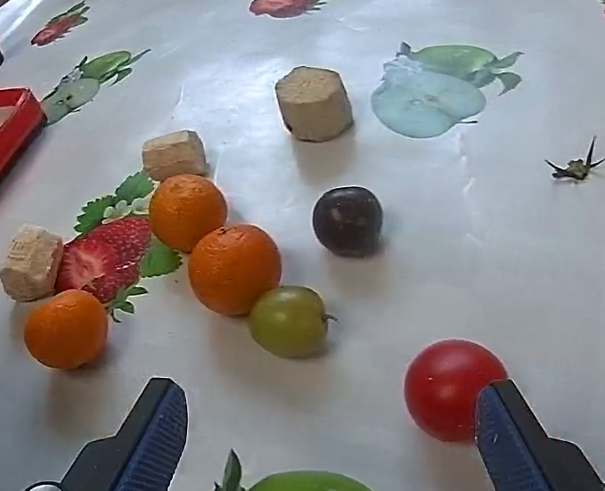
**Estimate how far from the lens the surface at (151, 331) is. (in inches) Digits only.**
8.7

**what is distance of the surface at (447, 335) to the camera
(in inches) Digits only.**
7.5

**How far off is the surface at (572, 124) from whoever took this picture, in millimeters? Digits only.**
243

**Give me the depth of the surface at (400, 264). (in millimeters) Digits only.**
215

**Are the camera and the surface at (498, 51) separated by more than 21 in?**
no

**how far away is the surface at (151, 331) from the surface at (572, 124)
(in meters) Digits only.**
0.219

